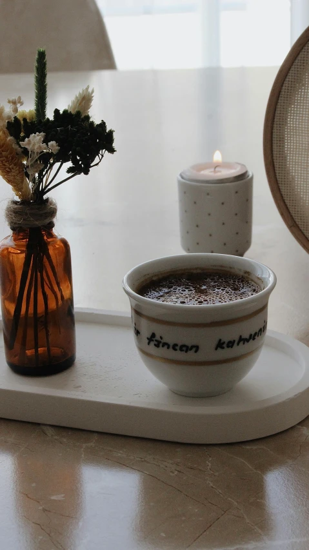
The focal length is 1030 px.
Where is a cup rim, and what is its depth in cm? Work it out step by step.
Pixel: (202, 305)
Edge pixels: (123, 289), (275, 284)
Apparent size = √((275 − 123)² + (289 − 284)²) = 152 px
Actual size ≈ 7.0 cm
Distance from the camera = focal length × actual size ÷ apparent size = 1030 × 7.0 ÷ 152 = 47.4 cm
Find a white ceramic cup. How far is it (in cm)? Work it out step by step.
Pixel: (200, 329)
Edge pixels: (134, 334), (266, 318)
Apparent size = √((266 − 134)² + (334 − 318)²) = 133 px
Actual size ≈ 6.2 cm
Distance from the camera = focal length × actual size ÷ apparent size = 1030 × 6.2 ÷ 133 = 48.0 cm
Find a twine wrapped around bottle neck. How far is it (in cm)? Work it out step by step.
Pixel: (30, 214)
Edge pixels: (5, 216), (56, 213)
Apparent size = √((56 − 5)² + (216 − 213)²) = 51 px
Actual size ≈ 2.5 cm
Distance from the camera = focal length × actual size ÷ apparent size = 1030 × 2.5 ÷ 51 = 50.5 cm
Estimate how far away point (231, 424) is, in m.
0.480
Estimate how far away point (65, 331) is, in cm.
53.4
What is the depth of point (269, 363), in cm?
53.4
